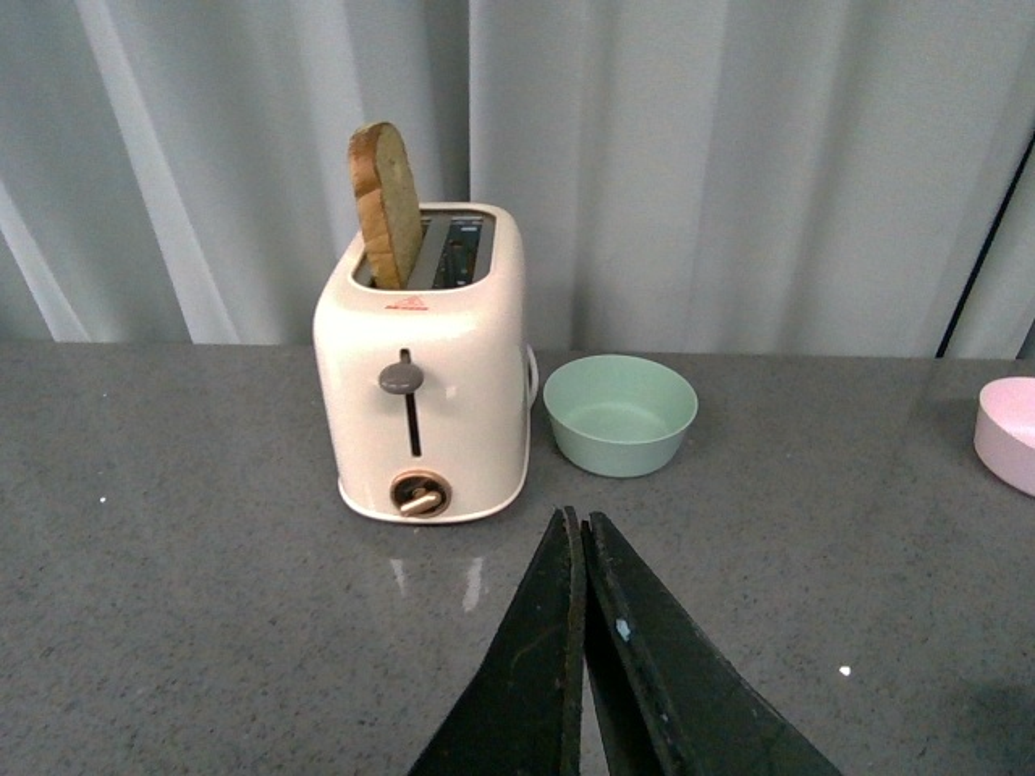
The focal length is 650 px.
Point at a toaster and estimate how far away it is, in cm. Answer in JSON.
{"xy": [429, 379], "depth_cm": 36.7}
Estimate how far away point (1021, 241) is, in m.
0.581
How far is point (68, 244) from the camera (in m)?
0.610
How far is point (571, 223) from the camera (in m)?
0.601
